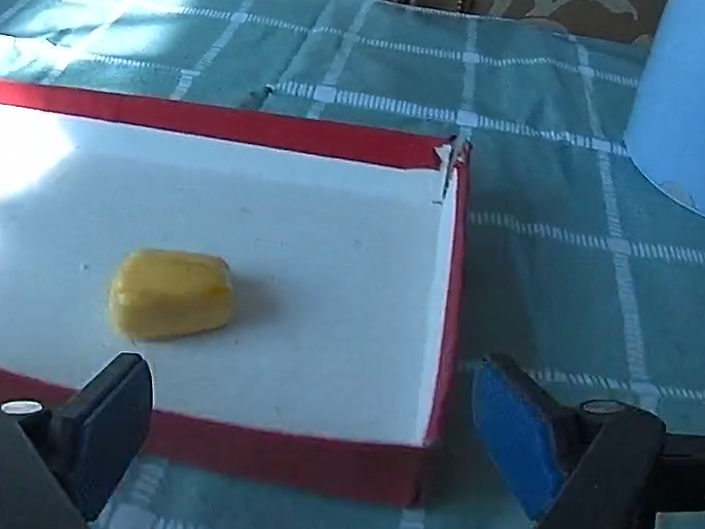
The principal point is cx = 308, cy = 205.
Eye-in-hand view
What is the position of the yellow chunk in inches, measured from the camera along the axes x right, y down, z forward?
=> [-2.1, 1.6, 11.4]
